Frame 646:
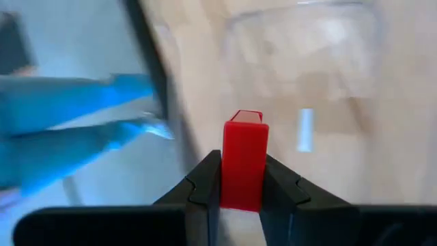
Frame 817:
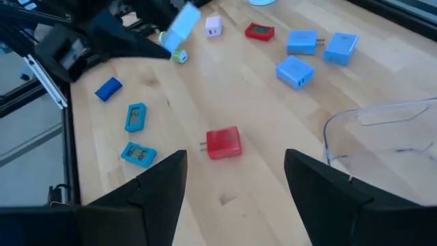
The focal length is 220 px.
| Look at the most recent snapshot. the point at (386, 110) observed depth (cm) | 36 |
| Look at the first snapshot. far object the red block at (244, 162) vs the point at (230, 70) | point at (230, 70) |
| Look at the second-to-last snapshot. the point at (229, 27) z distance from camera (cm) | 24 |
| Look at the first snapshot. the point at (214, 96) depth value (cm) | 25 |
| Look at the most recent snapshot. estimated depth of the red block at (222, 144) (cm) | 37 |
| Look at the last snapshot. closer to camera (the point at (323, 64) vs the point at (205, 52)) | point at (323, 64) |
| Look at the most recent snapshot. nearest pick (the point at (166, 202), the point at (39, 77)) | point at (166, 202) |
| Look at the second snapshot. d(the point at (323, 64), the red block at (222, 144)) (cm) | 26 |
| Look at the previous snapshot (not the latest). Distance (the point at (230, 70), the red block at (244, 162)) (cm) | 17 |
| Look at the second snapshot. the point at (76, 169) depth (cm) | 47 |
